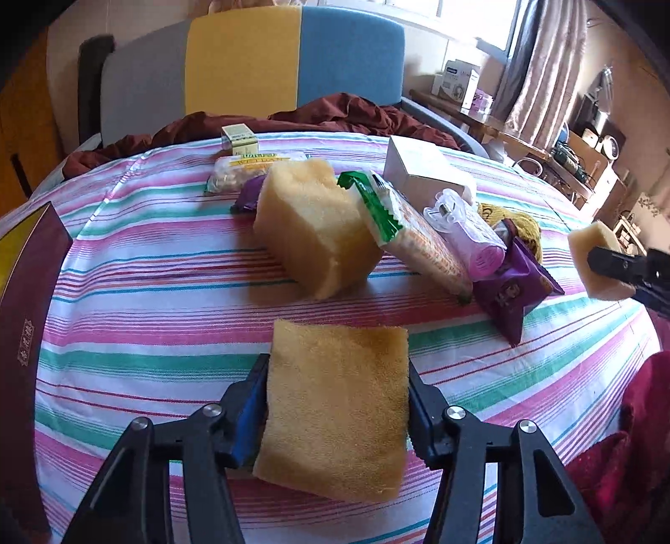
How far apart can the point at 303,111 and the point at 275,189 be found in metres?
0.430

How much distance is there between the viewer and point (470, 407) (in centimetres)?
11.4

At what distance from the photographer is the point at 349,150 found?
1.021 ft

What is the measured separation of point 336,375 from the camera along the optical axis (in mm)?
92

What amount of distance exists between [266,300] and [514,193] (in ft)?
1.340

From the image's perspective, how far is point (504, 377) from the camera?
0.127 meters

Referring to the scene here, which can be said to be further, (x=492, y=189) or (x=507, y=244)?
(x=492, y=189)

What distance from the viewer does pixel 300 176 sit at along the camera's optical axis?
14.5cm

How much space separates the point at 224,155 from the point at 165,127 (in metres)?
0.181

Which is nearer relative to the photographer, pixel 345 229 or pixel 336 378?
pixel 336 378

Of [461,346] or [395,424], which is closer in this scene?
[395,424]

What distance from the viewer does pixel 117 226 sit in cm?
17.5

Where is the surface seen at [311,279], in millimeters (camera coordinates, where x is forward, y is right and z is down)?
(137, -12, 4)

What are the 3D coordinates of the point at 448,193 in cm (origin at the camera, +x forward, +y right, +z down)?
(15.9, 7.7, -5.5)

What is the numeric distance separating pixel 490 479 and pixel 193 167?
14.59 inches

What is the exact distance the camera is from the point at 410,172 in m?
0.186

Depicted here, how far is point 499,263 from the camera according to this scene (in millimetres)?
159

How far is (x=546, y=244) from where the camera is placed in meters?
0.249

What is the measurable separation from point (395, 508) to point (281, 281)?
141mm

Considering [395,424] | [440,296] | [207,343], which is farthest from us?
[440,296]

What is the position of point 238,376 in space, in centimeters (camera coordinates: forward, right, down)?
(11.3, -4.7, 5.0)

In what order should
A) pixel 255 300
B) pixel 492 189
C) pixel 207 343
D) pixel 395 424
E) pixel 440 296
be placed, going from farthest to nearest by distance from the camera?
pixel 492 189
pixel 440 296
pixel 255 300
pixel 207 343
pixel 395 424

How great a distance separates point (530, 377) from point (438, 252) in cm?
11.3
